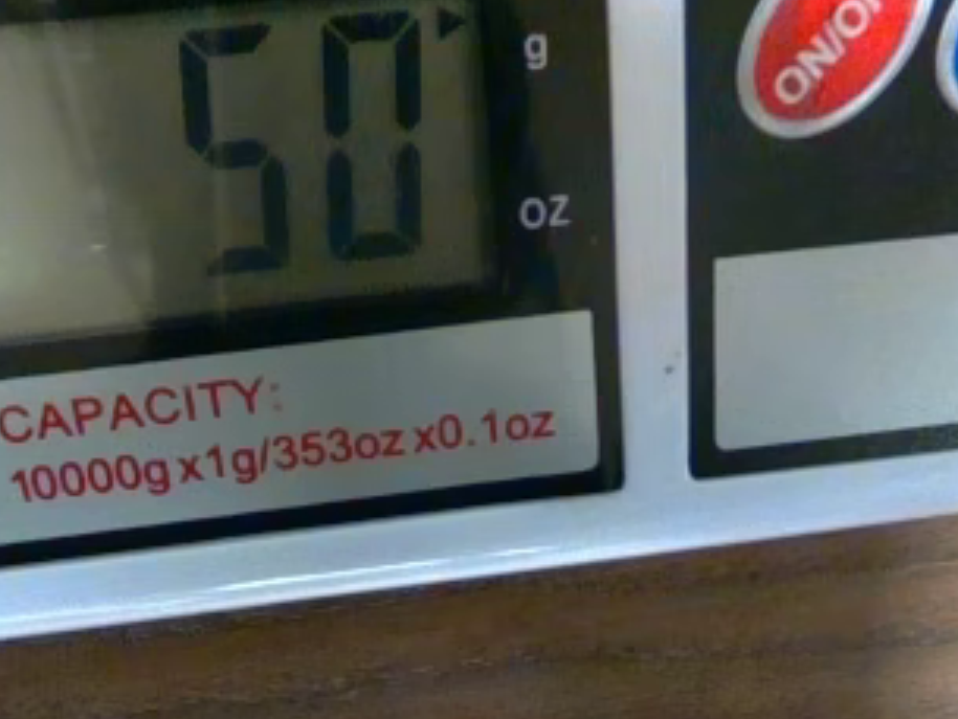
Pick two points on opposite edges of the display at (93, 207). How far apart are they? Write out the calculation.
Actual size ~ 2.0 cm
Endpoints: (76, 19), (105, 331)
Apparent size = sqrt((105 - 76)**2 + (331 - 19)**2) = 313 px
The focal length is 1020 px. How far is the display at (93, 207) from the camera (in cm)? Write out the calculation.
Distance from the camera = focal length * actual size / apparent size = 1020 * 2.0 / 313 = 6.5 cm
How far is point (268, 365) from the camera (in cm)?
7.4
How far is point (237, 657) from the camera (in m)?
0.097
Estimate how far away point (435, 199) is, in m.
0.071
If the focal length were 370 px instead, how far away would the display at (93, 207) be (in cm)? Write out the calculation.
Distance from the camera = focal length * actual size / apparent size = 370 * 2.0 / 313 = 2.4 cm
